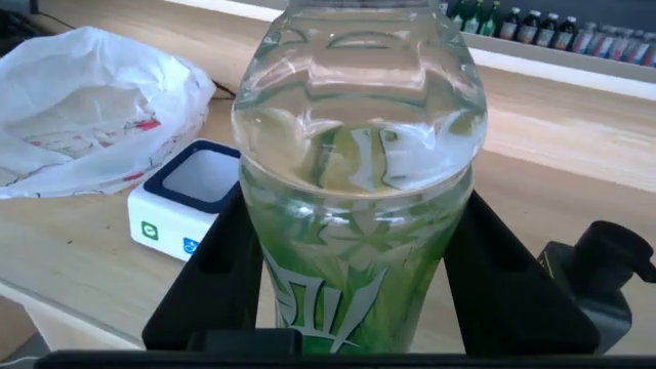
**Question:** how far away is pixel 91,158 from the camera in this shot
[inches]
**Answer:** 14.4

**Question:** Point to the scanner, then give the depth in inches.
**Answer:** 190,200, 11.4 inches

**Question:** Is pixel 45,122 nearer to the point the photo was taken from than pixel 213,105? (Y/N)
**Answer:** Y

